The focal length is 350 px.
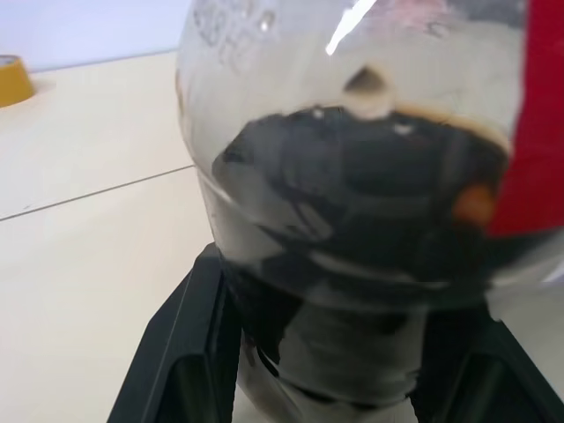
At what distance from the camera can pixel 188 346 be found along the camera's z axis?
0.060 meters

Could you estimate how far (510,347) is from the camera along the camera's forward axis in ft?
0.219

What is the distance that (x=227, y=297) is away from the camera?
69mm

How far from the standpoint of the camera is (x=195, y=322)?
0.206 feet

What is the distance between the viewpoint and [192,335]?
0.201 feet

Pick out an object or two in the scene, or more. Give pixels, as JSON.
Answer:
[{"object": "bottle", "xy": [352, 221]}]

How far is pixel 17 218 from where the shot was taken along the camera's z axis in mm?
227

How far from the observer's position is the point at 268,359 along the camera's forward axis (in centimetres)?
7.0
